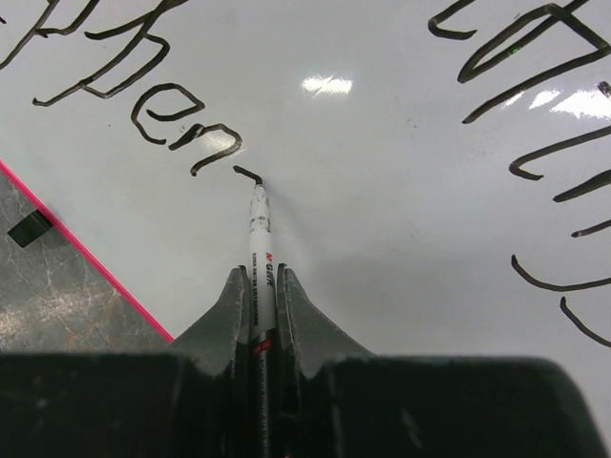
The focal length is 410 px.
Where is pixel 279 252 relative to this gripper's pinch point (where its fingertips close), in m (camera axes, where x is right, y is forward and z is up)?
(0.001, 0.055, 0.006)

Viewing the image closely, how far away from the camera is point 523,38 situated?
0.459 ft

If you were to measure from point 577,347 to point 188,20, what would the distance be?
21.6 centimetres

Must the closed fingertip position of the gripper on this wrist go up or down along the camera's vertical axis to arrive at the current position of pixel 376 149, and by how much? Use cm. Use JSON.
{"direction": "up", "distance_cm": 4.9}

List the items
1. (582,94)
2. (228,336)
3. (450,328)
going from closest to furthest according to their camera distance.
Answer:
(228,336)
(582,94)
(450,328)

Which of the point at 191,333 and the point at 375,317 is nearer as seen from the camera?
the point at 191,333

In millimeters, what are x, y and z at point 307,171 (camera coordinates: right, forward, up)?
(1, 180, 25)

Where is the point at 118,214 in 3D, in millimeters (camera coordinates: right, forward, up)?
(-101, 216, 8)

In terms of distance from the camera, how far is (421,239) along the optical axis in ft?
0.598

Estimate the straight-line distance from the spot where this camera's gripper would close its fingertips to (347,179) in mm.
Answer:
57

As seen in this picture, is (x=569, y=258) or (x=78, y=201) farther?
(x=78, y=201)

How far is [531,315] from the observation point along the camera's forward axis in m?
0.187

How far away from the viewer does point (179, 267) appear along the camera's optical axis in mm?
224

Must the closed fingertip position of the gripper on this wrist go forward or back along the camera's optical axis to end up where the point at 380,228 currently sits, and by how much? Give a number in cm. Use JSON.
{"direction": "forward", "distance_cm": 3.5}

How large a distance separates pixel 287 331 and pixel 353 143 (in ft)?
0.336

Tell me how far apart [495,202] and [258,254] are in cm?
9.5

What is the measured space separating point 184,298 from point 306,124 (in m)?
0.126

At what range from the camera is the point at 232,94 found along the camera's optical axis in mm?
171

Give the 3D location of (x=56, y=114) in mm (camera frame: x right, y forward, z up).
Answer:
(-124, 196, 57)

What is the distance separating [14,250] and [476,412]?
29.1 cm

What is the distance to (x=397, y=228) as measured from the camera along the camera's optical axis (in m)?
0.182

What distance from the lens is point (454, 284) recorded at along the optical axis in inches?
7.44

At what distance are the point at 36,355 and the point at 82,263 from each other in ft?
0.853

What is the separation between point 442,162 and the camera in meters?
0.165

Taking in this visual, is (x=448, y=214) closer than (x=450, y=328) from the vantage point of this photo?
Yes

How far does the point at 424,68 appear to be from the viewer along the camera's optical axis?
0.150m

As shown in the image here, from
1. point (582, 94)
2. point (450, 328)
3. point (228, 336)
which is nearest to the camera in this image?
point (228, 336)
